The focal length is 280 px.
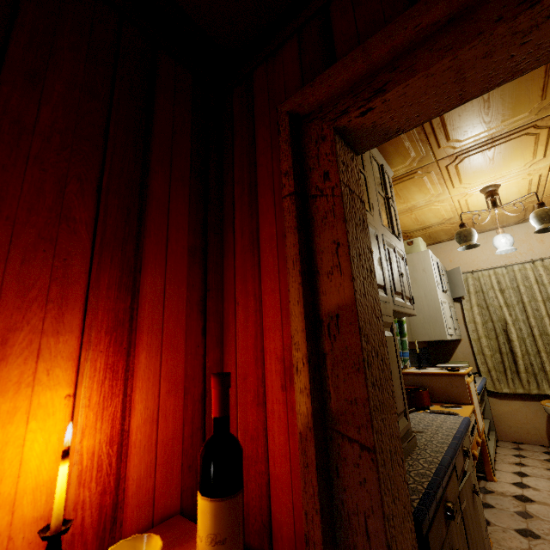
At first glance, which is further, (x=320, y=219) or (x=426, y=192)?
(x=426, y=192)

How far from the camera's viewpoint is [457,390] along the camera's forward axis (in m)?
2.55

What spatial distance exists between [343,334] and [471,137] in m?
2.36

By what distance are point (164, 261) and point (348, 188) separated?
77 cm

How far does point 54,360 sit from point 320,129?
1.15 metres

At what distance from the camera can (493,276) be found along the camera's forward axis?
4008 millimetres

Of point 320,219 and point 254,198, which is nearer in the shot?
point 320,219

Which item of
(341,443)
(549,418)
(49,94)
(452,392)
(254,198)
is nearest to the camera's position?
(341,443)

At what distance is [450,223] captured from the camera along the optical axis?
3846 mm

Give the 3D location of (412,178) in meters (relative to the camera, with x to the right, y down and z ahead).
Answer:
(1.37, -0.97, 2.75)

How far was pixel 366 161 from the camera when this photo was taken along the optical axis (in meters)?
1.92

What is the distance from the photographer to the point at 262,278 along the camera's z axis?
3.87ft

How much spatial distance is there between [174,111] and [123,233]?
71 centimetres

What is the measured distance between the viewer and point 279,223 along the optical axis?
1.17m

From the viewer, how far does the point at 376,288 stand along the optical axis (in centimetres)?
100

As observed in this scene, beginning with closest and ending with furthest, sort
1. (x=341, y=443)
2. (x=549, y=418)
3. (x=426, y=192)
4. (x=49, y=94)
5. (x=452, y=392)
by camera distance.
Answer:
(x=341, y=443)
(x=49, y=94)
(x=452, y=392)
(x=426, y=192)
(x=549, y=418)

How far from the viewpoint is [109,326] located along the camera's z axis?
2.99 ft

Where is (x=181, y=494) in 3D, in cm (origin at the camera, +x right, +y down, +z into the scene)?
(-33, 78, 98)

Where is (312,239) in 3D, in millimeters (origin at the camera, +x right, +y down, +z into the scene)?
(131, -125, 967)

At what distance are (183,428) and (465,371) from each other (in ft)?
8.64

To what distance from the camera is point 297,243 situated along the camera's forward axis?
938mm

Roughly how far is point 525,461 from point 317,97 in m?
4.33

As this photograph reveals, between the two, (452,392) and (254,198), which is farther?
(452,392)
